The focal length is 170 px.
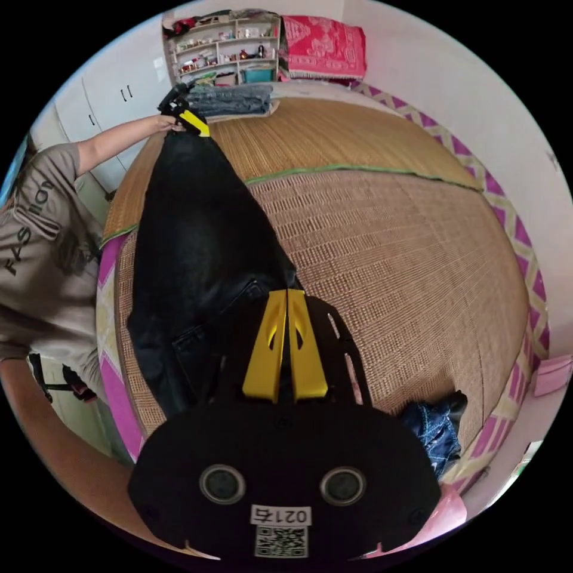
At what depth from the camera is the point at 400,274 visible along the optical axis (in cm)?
31.6

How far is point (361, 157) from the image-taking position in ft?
1.435

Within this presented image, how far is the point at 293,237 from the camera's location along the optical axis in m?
0.316

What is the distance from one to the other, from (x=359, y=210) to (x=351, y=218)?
40mm

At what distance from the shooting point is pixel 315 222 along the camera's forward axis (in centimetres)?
33.2

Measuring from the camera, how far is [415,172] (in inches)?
18.43

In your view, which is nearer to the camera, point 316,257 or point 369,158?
point 316,257

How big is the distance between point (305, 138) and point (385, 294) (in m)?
0.573

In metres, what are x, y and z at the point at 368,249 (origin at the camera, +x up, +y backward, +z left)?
(0.087, -0.324, -0.166)

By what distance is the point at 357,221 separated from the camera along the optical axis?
0.344 m

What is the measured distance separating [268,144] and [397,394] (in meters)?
0.735

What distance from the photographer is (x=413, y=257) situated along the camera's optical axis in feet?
1.094

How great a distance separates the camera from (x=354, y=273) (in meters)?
0.305

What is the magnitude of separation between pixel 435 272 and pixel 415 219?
0.534 feet

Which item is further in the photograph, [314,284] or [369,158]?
[369,158]

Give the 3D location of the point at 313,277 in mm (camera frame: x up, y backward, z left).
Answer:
(24, -296, -43)

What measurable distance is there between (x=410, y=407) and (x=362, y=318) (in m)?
0.217

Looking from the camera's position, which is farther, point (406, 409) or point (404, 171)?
point (404, 171)

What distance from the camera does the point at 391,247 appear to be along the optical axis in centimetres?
33.4

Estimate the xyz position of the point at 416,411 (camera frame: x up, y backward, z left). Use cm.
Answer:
(-23.2, -21.9, -24.7)

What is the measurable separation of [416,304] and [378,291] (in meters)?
0.102
